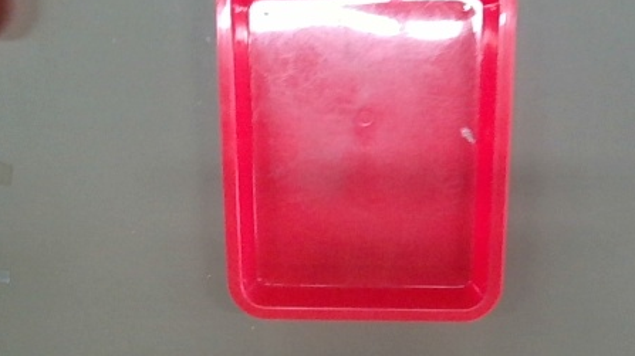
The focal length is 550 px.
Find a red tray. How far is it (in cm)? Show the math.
Location: (232, 159)
Edge pixels: (222, 141), (510, 141)
Size in the image = 510 - 222 = 288 px
Actual size: about 26.5 cm
Depth = focal length * actual size / size in the image = 550 * 26.5 / 288 = 50.6 cm
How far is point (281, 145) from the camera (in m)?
0.538
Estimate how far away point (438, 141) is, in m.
0.530
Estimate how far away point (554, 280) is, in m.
0.551
